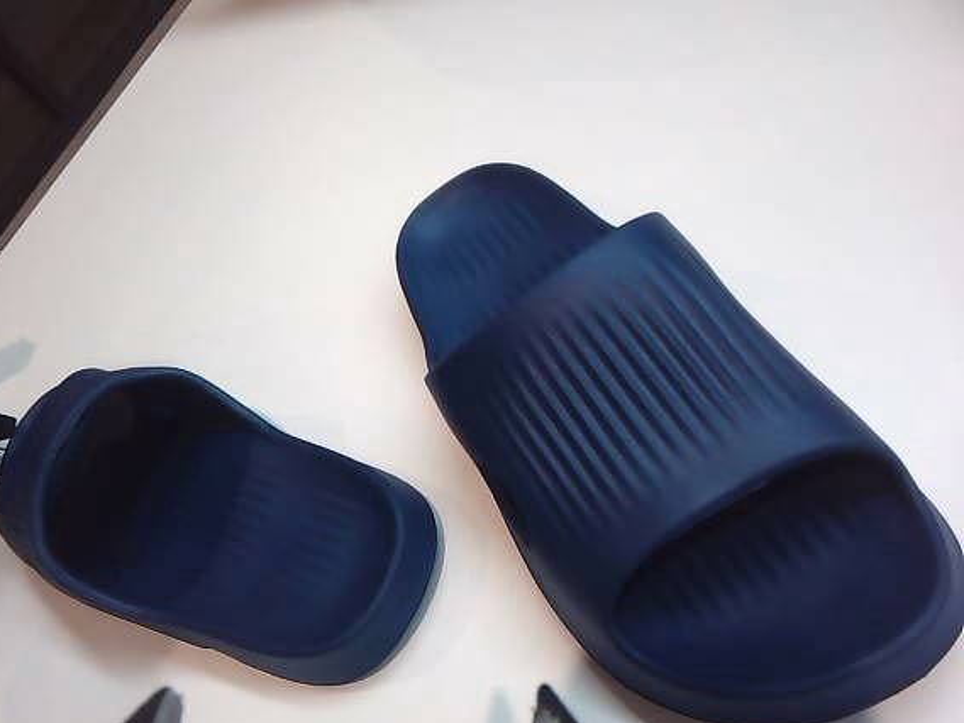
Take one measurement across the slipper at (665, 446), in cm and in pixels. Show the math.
True size ≈ 10.4 cm
Edges: (534, 575), (774, 340)
Apparent size = sqrt((774 - 534)^2 + (575 - 340)^2) = 336 px
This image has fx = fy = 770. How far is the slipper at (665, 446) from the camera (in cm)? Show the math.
Depth = focal length * true size / apparent size = 770 * 10.4 / 336 = 23.8 cm
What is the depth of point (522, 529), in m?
0.251
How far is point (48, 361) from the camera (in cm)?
51.5
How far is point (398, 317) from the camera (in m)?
0.389
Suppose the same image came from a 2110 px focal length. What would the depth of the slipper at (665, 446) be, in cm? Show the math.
Depth = focal length * true size / apparent size = 2110 * 10.4 / 336 = 65.3 cm
